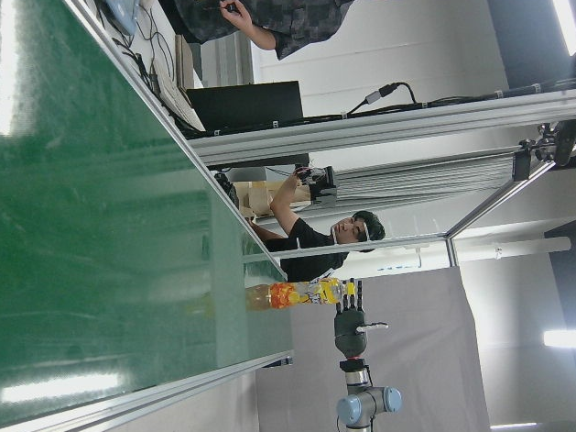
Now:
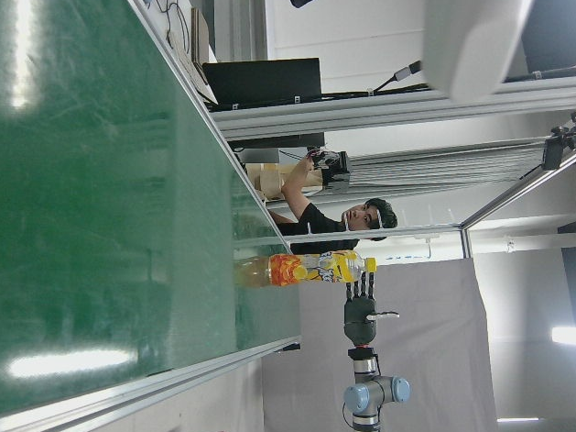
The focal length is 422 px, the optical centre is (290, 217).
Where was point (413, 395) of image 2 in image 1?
[405, 405]
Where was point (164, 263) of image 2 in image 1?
[150, 287]
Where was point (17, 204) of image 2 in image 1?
[20, 245]
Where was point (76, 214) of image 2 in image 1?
[69, 249]
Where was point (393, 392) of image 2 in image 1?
[385, 402]
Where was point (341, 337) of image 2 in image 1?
[332, 349]
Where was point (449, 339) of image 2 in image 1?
[439, 347]
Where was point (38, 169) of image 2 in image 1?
[36, 213]
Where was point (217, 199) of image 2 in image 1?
[200, 223]
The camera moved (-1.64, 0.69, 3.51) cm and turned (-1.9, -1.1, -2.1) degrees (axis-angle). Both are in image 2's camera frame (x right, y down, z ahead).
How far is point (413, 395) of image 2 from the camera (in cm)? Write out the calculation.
Match in image 1: (405, 405)
Lens distortion: small
Without the rotation = (405, 405) rotated by (1.9, 1.1, 2.1) degrees = (405, 394)
Disparity in x = 405 - 413 = -8 px, too small to triangulate
Depth by eye ≈ 168.1 cm
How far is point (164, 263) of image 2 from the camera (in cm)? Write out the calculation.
Match in image 1: (150, 287)
Lens distortion: small
Without the rotation = (150, 287) rotated by (1.9, 1.1, 2.1) degrees = (157, 267)
Disparity in x = 157 - 164 = -7 px, too small to triangulate
Depth by eye ≈ 31.5 cm
